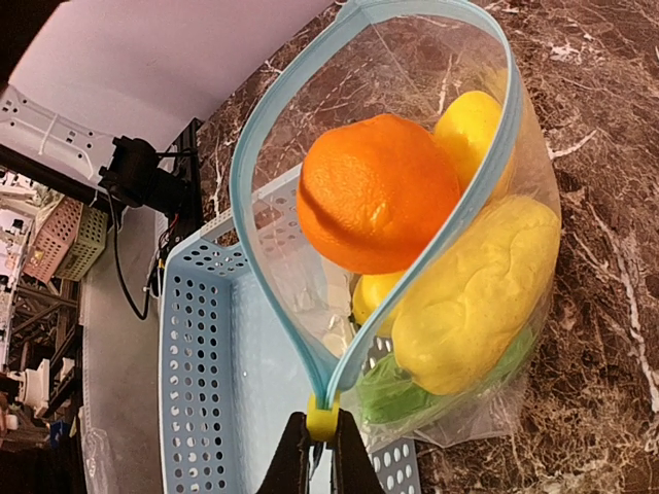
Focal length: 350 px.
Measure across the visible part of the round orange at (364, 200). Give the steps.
True size: about 6.9 cm
Edges: (324, 255), (420, 127)
Apparent size = sqrt((420 - 324)^2 + (255 - 127)^2) = 160 px
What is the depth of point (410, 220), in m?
0.131
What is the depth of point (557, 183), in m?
0.217
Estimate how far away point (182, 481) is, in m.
0.253
